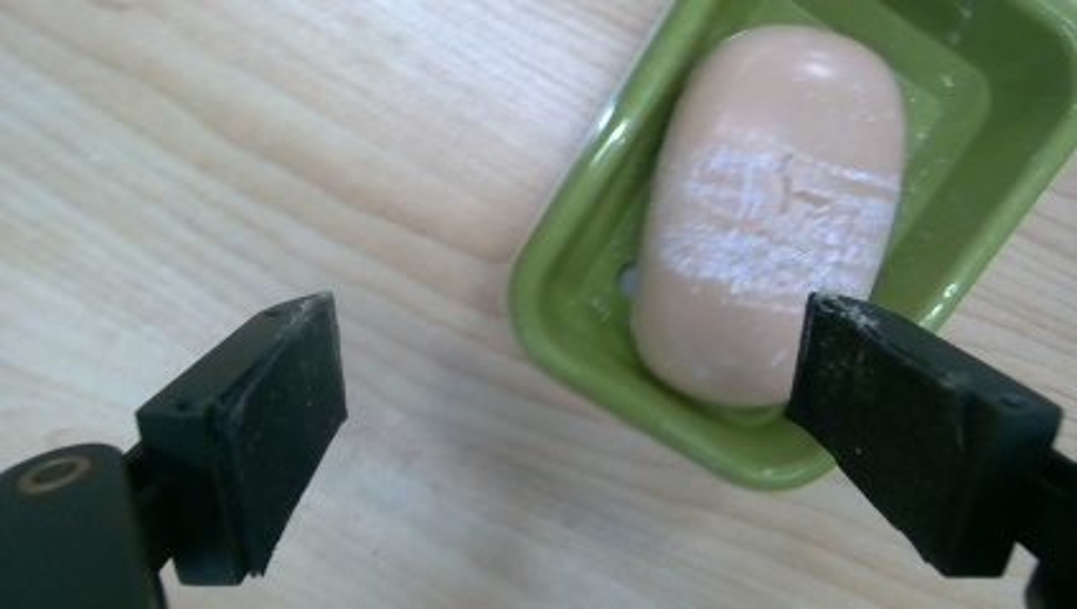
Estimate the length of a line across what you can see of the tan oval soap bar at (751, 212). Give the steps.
True size ≈ 5.5 cm
Edges: (652, 188), (882, 245)
Apparent size = √((882 - 652)² + (245 - 188)²) = 237 px
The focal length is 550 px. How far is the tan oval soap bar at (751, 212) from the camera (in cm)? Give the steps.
Depth = focal length × true size / apparent size = 550 × 5.5 / 237 = 12.8 cm
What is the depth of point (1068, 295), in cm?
16.2
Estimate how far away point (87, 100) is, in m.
0.16
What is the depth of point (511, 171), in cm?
15.5
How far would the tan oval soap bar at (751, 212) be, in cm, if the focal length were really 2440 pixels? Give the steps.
Depth = focal length × true size / apparent size = 2440 × 5.5 / 237 = 56.6 cm
